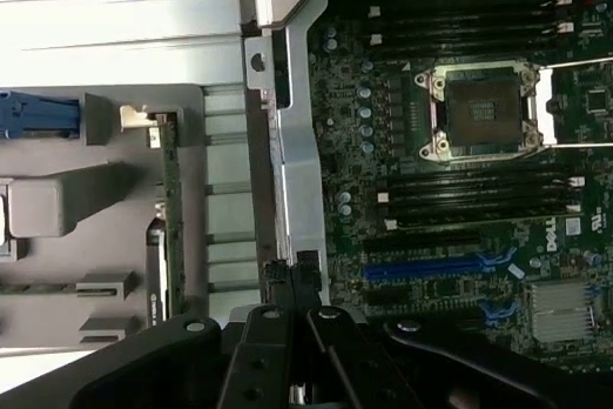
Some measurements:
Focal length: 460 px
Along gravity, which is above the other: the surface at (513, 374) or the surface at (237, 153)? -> the surface at (513, 374)
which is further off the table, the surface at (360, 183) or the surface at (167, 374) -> the surface at (167, 374)
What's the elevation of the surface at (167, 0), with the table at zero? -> roughly 0 mm
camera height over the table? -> roughly 369 mm
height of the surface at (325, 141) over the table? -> roughly 16 mm
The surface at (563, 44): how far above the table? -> roughly 19 mm
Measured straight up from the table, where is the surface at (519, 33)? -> roughly 16 mm
